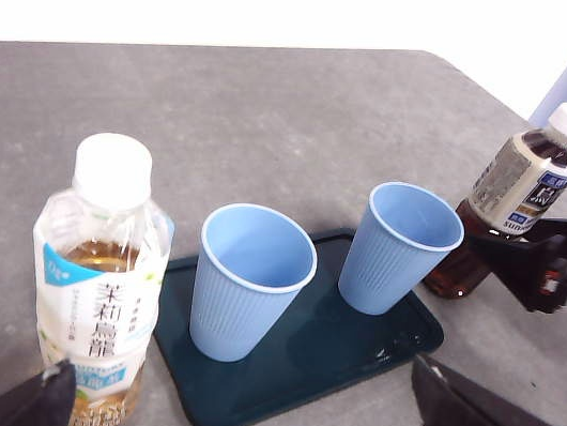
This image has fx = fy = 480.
Query: Give me the fingertip distance to the label located at (519, 184).
A: 785 millimeters B: 391 millimeters C: 554 millimeters
Result: B: 391 millimeters
Query: Please estimate how far the bottle located at (101, 232) lies ahead of the gripper tips along its pointing axis.
A: 96 millimeters B: 163 millimeters
Result: A: 96 millimeters
Query: In this picture, how far from the camera is the white cap located at (112, 162)?
A: 298 millimeters B: 199 millimeters
Result: B: 199 millimeters
Query: In the picture from the camera on the wrist, what's the up/down difference between the white cap located at (112, 162) and the gripper's direction line?
A: 37 millimeters up B: 37 millimeters down
Result: A: 37 millimeters up
Query: Looking at the wrist camera feed, what's the up/down separation between the bottle located at (101, 232) and the gripper's pointing line? A rough figure will do.
Result: 6 millimeters up.
Query: Relative to where the hand is now, is the white cap located at (112, 162) left or right?
A: right B: left
Result: B: left
